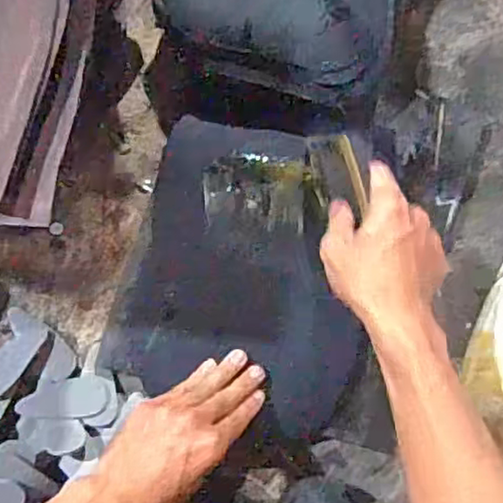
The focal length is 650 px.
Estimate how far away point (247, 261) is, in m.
0.56
